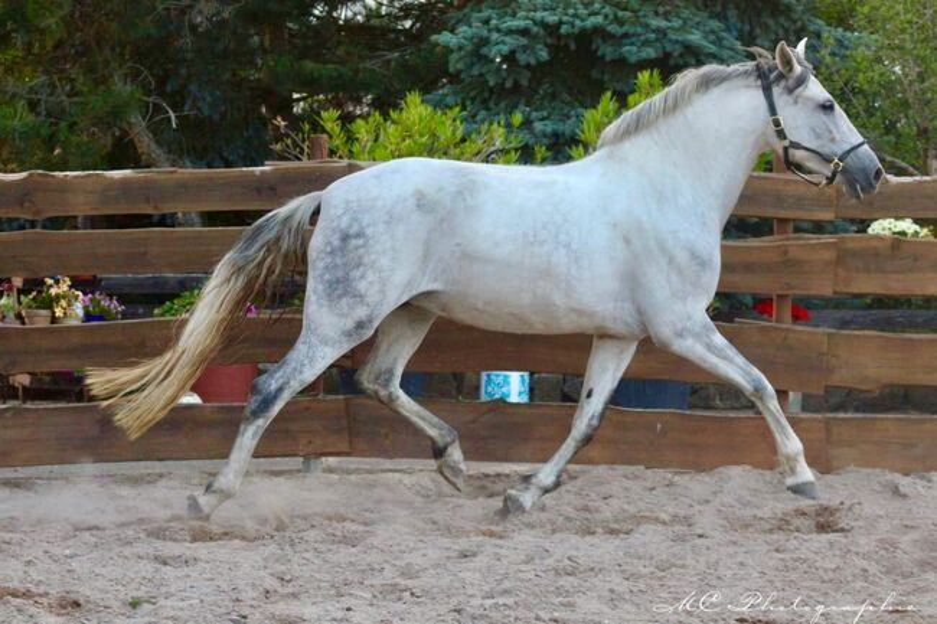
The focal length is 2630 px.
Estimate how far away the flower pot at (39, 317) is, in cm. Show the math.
Edges: (23, 316), (52, 316)
Real span ≈ 17.6 cm
Span in pixels = 52 − 23 = 29 px
Depth = focal length × real span / span in pixels = 2630 × 17.6 / 29 = 1596.1 cm
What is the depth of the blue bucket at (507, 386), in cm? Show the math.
Edges: (479, 386), (530, 387)
Real span ≈ 29.9 cm
Span in pixels = √((530 − 479)² + (387 − 386)²) = 51 px
Depth = focal length × real span / span in pixels = 2630 × 29.9 / 51 = 1541.9 cm
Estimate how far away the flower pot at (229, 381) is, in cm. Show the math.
Edges: (193, 384), (253, 383)
Real span ≈ 32.5 cm
Span in pixels = √((253 − 193)² + (384 − 383)²) = 60 px
Depth = focal length × real span / span in pixels = 2630 × 32.5 / 60 = 1424.6 cm
